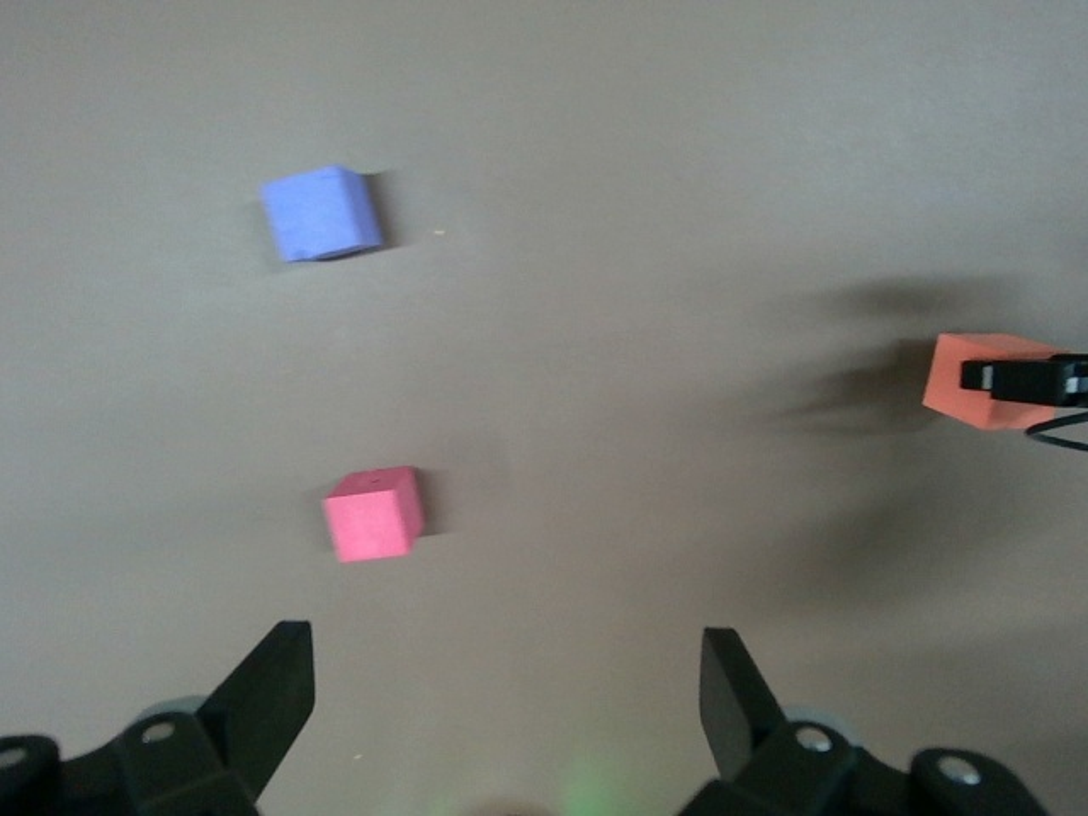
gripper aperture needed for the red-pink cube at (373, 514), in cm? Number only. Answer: 8.7
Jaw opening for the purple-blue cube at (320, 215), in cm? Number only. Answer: 8.3
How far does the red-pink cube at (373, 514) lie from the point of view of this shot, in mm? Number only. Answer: 544
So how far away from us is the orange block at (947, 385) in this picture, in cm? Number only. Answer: 49.9
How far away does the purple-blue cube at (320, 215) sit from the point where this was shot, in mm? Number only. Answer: 485
